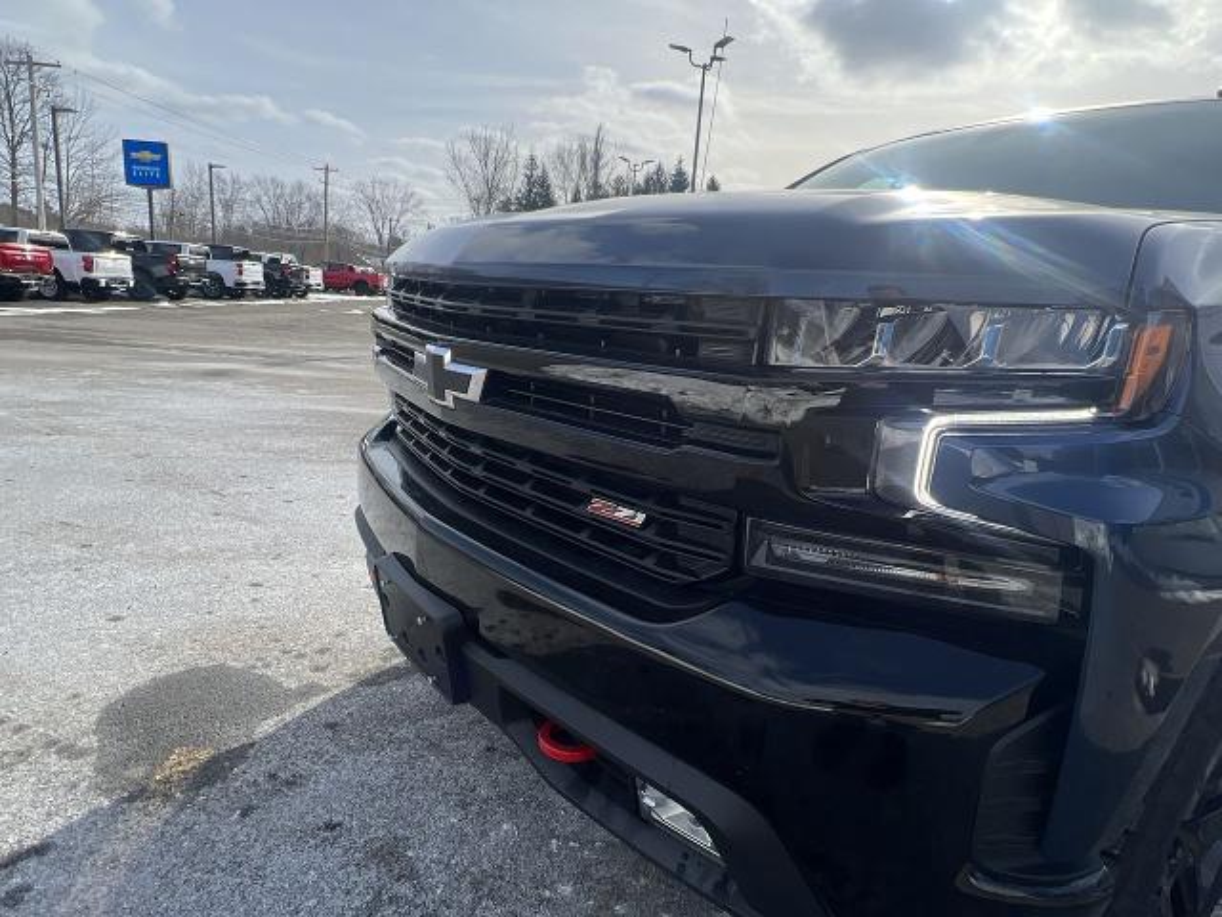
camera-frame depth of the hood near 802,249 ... 2.11 meters
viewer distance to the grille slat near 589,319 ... 2.35 meters
